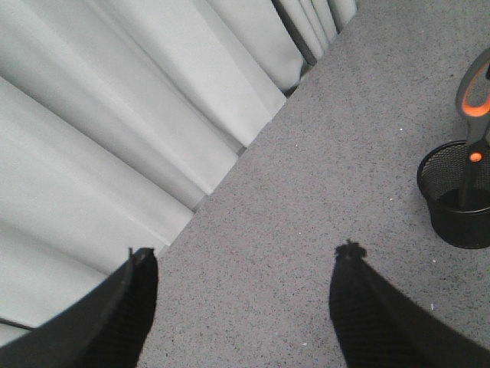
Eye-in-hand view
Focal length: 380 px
The Euclidean distance from the gripper fingertips to the scissors is 12 inches.
